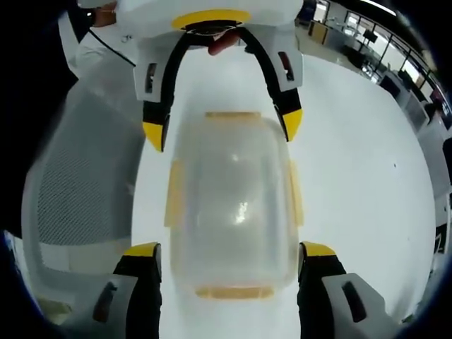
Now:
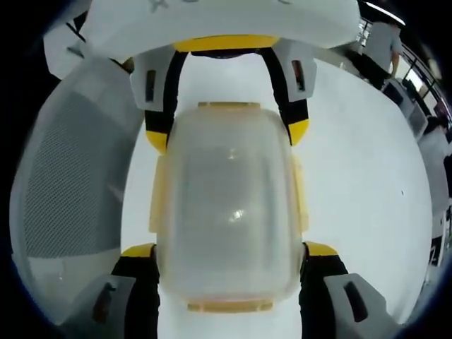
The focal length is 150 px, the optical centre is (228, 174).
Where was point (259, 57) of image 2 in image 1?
[253, 58]
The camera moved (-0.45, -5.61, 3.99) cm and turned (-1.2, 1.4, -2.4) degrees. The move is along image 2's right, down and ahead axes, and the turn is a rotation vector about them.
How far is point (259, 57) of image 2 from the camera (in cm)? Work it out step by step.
In image 1: (253, 58)
Lens distortion: too large to triangulate
Depth: about 30.7 cm
